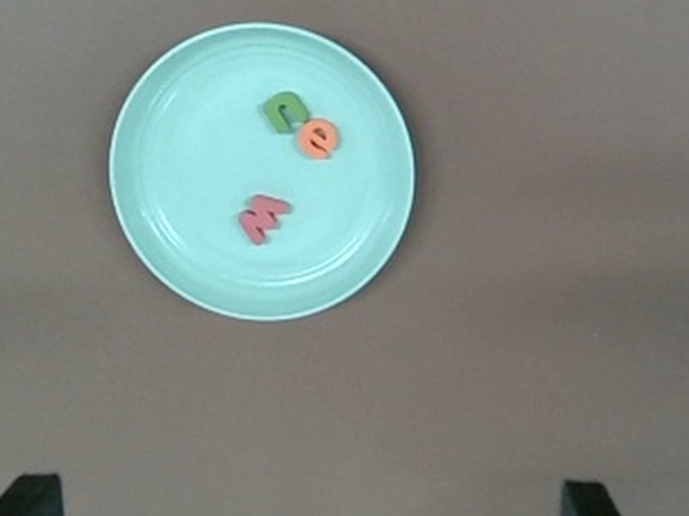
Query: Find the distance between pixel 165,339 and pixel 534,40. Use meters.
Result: Looks like 0.332 meters.
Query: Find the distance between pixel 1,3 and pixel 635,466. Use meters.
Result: Looks like 0.554 meters.
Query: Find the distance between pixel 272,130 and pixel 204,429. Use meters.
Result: Looks like 0.232 meters.
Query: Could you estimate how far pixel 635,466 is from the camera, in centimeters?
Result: It's 63.7 centimeters away.
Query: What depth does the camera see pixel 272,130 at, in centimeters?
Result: 56.2 centimeters or so.
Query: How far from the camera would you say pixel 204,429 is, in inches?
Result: About 25.2 inches.
